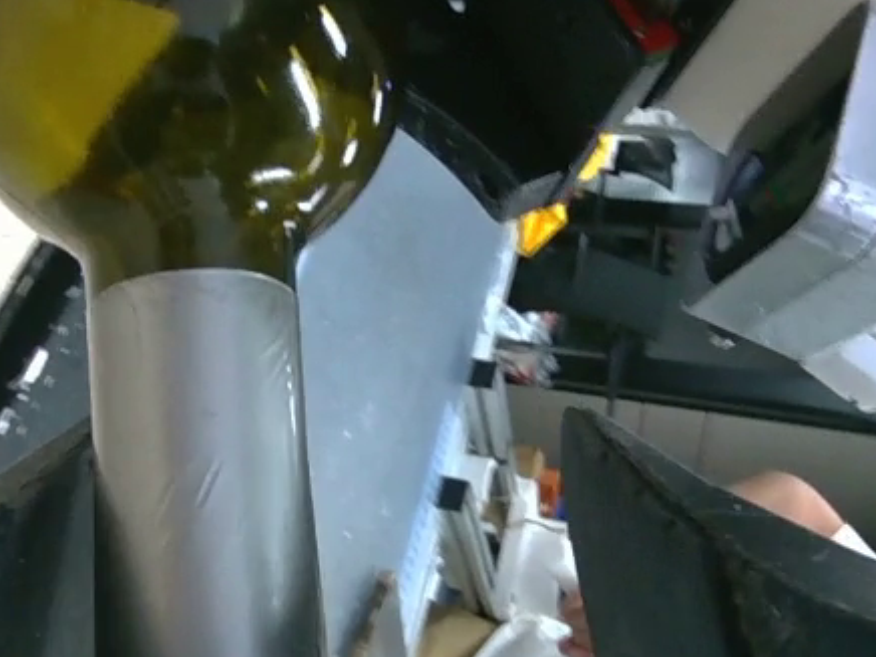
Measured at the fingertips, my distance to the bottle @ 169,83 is 2.6 in.
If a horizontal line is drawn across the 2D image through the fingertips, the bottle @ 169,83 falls above it.
